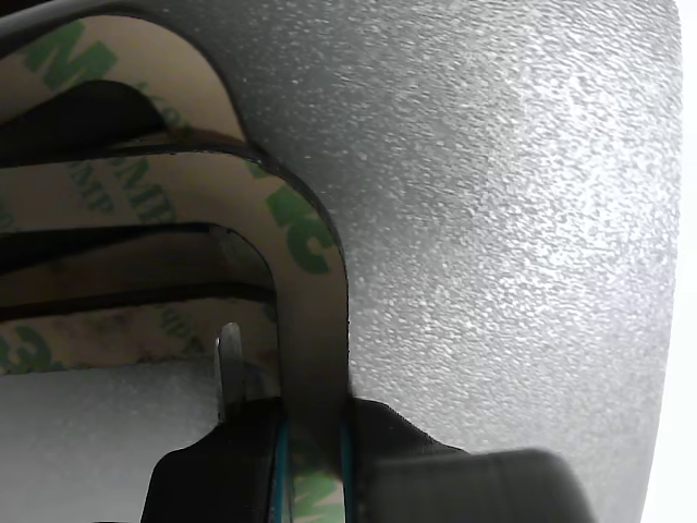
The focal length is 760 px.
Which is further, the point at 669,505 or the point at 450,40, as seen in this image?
the point at 669,505

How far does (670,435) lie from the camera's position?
172 millimetres

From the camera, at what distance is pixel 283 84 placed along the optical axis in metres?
0.127

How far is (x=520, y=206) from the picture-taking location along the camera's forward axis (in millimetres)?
141

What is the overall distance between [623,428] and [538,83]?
8.8cm

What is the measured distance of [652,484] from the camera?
0.589ft

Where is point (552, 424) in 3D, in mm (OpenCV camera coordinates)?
(44, 34, 166)

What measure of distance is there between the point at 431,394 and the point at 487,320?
0.021 m

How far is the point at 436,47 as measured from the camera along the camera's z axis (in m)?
0.126

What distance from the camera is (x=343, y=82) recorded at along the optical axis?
0.127 metres

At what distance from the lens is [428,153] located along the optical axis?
0.135m

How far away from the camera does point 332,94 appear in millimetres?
128

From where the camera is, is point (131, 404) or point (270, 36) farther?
point (131, 404)

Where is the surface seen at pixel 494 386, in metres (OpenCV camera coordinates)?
(0.029, 0.023, 0.159)

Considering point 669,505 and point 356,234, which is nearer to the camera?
point 356,234

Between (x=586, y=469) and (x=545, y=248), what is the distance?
6.3cm

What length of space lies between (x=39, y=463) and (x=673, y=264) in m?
0.153

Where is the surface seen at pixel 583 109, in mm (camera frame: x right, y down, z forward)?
(42, -32, 133)

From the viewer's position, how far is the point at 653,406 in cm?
16.7

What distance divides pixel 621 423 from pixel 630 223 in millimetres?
52
